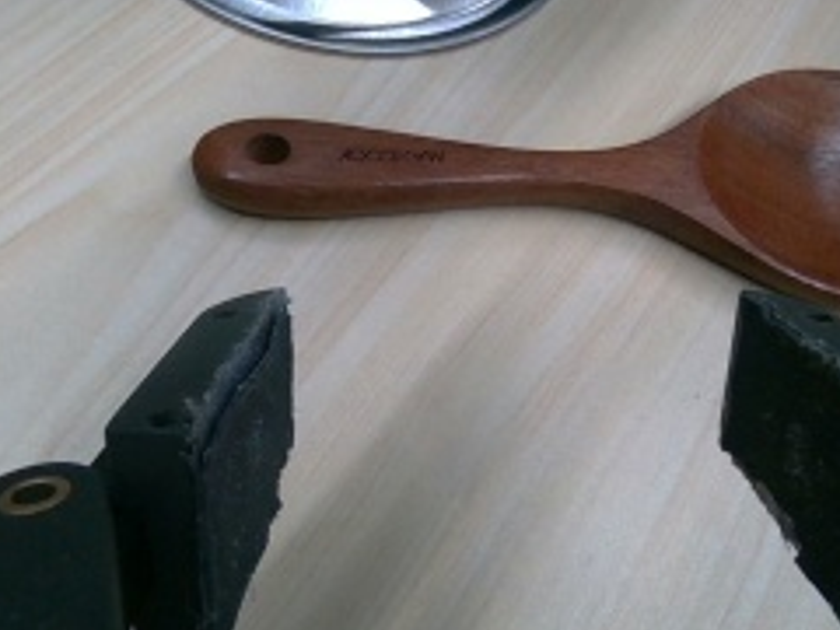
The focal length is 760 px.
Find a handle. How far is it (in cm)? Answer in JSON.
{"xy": [278, 166], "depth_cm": 17.5}
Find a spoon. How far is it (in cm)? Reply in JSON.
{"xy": [817, 183], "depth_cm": 20.9}
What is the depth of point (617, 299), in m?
0.19
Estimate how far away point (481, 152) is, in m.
0.19
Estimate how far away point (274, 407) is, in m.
0.09
